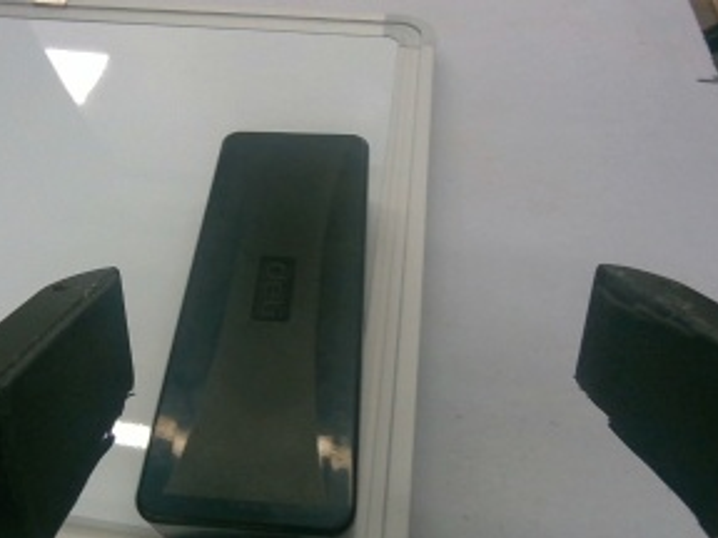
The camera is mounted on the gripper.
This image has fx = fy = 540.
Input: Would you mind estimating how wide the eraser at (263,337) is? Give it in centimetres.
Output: 5.0 cm or so.
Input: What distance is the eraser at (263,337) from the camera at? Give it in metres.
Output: I'd estimate 0.147 m.
